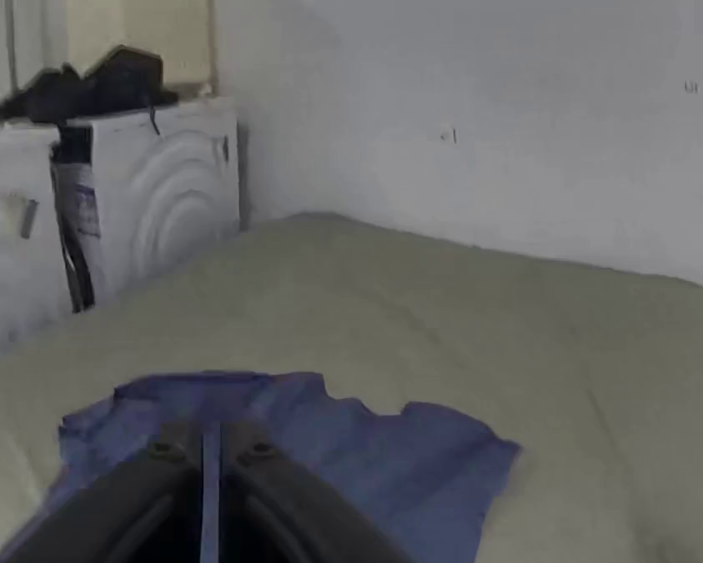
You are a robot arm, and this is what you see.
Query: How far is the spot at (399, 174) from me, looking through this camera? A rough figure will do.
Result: Roughly 130 centimetres.
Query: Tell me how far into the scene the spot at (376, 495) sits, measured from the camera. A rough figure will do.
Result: I'd say 47 centimetres.
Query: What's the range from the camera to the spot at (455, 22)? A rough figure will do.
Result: Somewhere near 109 centimetres.
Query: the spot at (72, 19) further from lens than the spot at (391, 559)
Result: Yes.
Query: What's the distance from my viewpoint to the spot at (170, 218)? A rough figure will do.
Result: That's 107 centimetres.
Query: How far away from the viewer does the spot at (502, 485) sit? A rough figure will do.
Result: Close to 49 centimetres.
